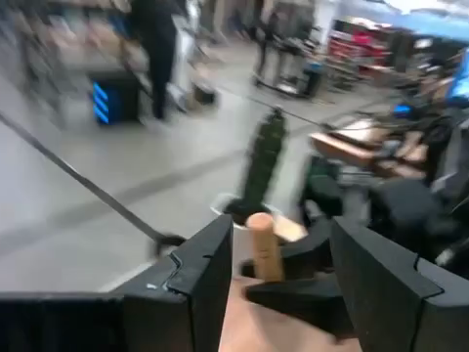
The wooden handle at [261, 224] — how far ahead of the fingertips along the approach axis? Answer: 3.3 in
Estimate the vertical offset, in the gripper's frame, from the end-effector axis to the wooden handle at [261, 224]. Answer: down 1.6 in
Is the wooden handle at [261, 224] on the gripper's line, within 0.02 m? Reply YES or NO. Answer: NO
